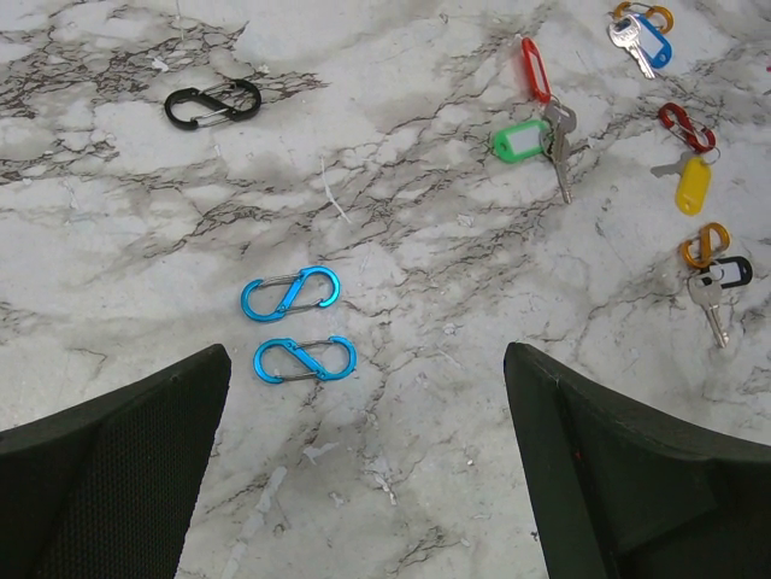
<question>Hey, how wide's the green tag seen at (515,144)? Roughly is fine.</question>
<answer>The green tag seen at (515,144) is roughly 0.02m across.</answer>
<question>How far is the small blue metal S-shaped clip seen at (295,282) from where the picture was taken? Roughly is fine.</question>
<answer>Relative to the camera, the small blue metal S-shaped clip seen at (295,282) sits at a depth of 0.25m.</answer>
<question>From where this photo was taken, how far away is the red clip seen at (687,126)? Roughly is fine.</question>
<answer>The z-distance from the camera to the red clip seen at (687,126) is 0.36m.</answer>
